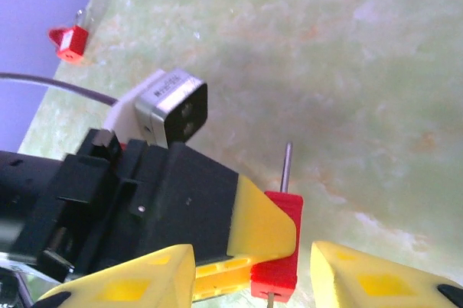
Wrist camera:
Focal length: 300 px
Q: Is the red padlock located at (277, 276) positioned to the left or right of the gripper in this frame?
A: right
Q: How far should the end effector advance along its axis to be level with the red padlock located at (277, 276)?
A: 0.023 m
